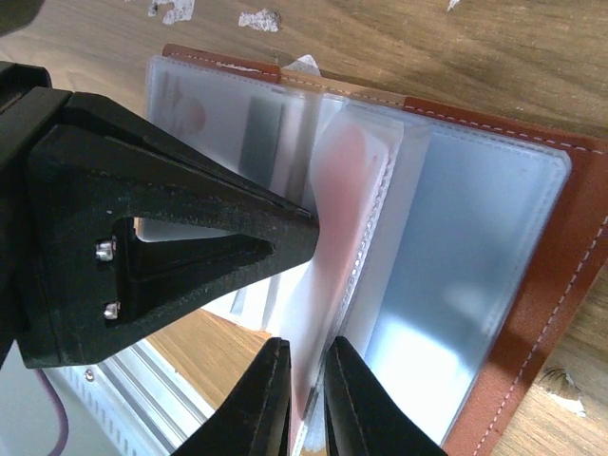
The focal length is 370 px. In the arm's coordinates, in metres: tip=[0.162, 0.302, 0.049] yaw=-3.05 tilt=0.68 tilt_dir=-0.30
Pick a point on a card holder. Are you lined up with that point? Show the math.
Card holder: pixel (448, 233)
Where the gripper would land if lowered vertically: (322, 345)
Offset right in the image ≈ 0.025 m
Offset up in the image ≈ 0.030 m
Image right, in the arm's axes = (cos(yaw), sin(yaw)) = (cos(-3.05), sin(-3.05)) = (-0.996, -0.091)
Image up, in the arm's axes = (-sin(yaw), cos(yaw)) = (0.091, -0.996)
Move = offset right * image right + offset up * image up = 0.025 * (-0.996, -0.091) + 0.030 * (0.091, -0.996) = (-0.022, -0.032) m
Goal = tip + move = (0.162, 0.302) + (-0.022, -0.032) = (0.140, 0.270) m
Distance to move = sqrt((-0.022)^2 + (-0.032)^2) = 0.039 m
Lined up (within 0.02 m)? 0.039 >= 0.02, so no
